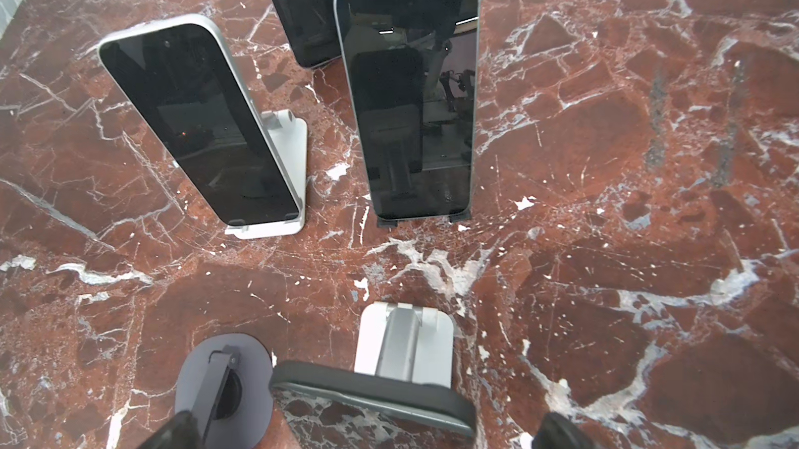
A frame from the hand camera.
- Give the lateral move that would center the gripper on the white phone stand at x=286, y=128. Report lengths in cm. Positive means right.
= -7
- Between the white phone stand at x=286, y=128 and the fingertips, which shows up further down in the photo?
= the fingertips
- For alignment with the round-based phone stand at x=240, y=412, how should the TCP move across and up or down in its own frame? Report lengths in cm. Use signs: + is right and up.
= (-9, -14)
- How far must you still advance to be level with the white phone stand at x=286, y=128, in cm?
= 27
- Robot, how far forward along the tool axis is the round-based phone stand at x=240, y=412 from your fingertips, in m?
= 0.11
